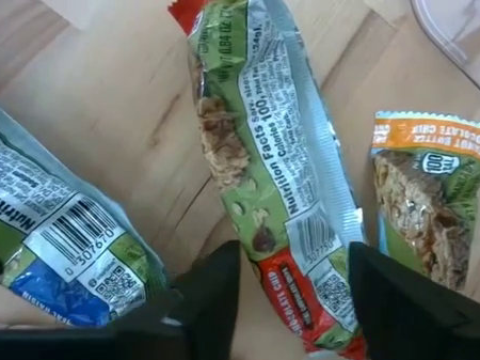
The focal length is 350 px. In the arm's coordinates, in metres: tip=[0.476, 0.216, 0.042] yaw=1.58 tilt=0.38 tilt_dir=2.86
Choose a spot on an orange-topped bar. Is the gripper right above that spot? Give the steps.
Orange-topped bar: at (431, 198)
Spot straight below the gripper: (295, 256)
Gap right in the picture ≈ 0.045 m
Gap up in the picture ≈ 0.019 m
Picture right, in the arm's axes = (cos(yaw), sin(yaw)) = (cos(1.58), sin(1.58)) = (-0.009, 1.000)
Picture up, in the arm's axes = (-sin(yaw), cos(yaw)) = (-1.000, -0.009)
Move = gap right * picture right + gap up * picture up = 0.045 * (-0.009, 1.000) + 0.019 * (-1.000, -0.009) = (-0.019, 0.045) m
Target = tip + move = (0.476, 0.216) + (-0.019, 0.045) = (0.457, 0.261) m
Distance to move = sqrt((-0.019)^2 + 0.045^2) = 0.049 m
Lined up (within 0.02 m)? 0.049 >= 0.02, so no
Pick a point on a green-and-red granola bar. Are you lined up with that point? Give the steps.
Green-and-red granola bar: at (276, 183)
Spot straight below the gripper: (295, 256)
Gap right in the picture ≈ -0.007 m
Gap up in the picture ≈ 0.022 m
Picture right, in the arm's axes = (cos(yaw), sin(yaw)) = (cos(1.58), sin(1.58)) = (-0.009, 1.000)
Picture up, in the arm's axes = (-sin(yaw), cos(yaw)) = (-1.000, -0.009)
Move = gap right * picture right + gap up * picture up = -0.007 * (-0.009, 1.000) + 0.022 * (-1.000, -0.009) = (-0.022, -0.007) m
Target = tip + move = (0.476, 0.216) + (-0.022, -0.007) = (0.454, 0.209) m
Distance to move = sqrt((-0.022)^2 + (-0.007)^2) = 0.023 m
Lined up (within 0.02 m)? 0.023 >= 0.02, so no
